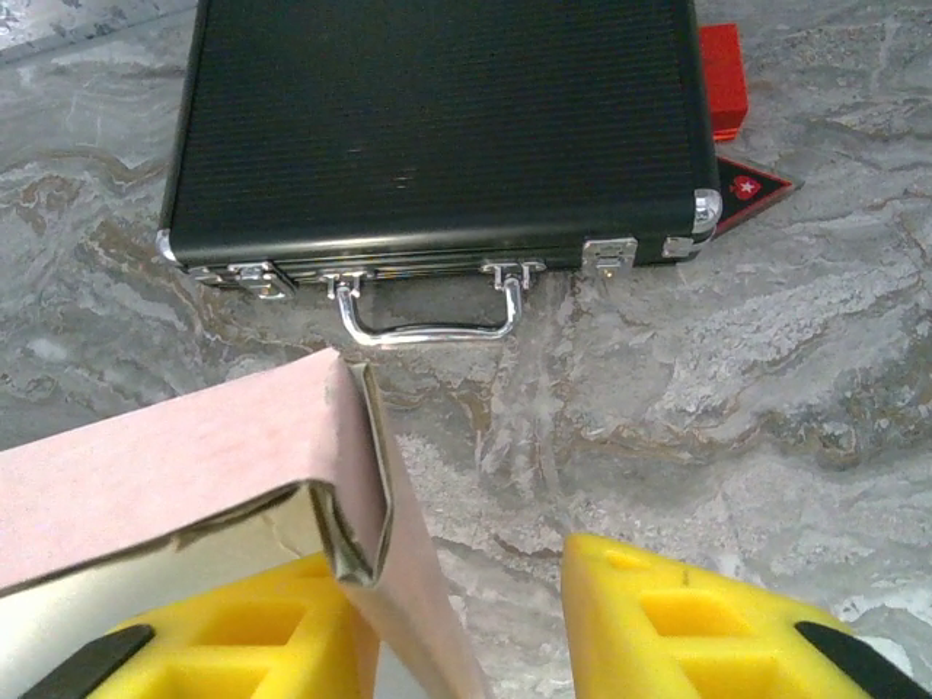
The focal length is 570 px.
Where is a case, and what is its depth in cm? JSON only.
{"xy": [367, 141], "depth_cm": 30.3}
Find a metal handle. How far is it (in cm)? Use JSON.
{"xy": [344, 290], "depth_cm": 32.1}
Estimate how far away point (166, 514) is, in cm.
6.2
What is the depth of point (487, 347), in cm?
32.9
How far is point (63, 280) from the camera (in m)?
0.39
